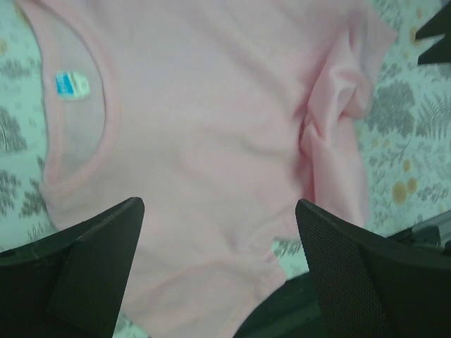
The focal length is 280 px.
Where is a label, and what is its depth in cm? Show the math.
Position in the image: (72, 84)
Opposite edges: (72, 72), (72, 99)
Span in the image = 99 - 72 = 27 px
Real span ≈ 2.7 cm
Depth = focal length × real span / span in the image = 280 × 2.7 / 27 = 28.0 cm
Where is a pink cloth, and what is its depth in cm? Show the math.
Position in the image: (218, 113)
Opposite edges: (45, 168), (363, 168)
Span in the image = 363 - 45 = 318 px
Real span ≈ 36.2 cm
Depth = focal length × real span / span in the image = 280 × 36.2 / 318 = 31.9 cm
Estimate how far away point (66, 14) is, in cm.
26.3
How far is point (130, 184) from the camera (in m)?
0.282
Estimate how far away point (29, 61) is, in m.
0.249
